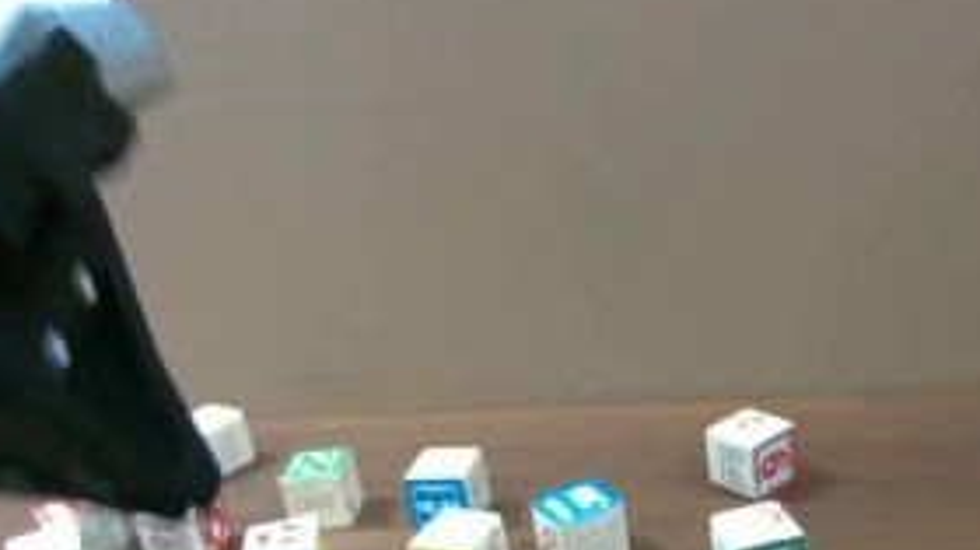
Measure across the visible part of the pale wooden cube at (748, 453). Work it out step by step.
True size ~ 4.1 cm
Endpoints: (708, 453), (796, 453)
Size in pixels = 796 - 708 = 88 px
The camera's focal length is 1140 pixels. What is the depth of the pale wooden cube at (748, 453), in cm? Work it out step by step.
Depth = focal length * true size / size in pixels = 1140 * 4.1 / 88 = 53.1 cm
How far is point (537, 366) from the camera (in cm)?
65.8
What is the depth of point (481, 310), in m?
0.65
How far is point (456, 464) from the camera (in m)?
0.53
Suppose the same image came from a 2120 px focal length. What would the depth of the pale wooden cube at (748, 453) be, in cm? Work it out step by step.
Depth = focal length * true size / size in pixels = 2120 * 4.1 / 88 = 98.8 cm
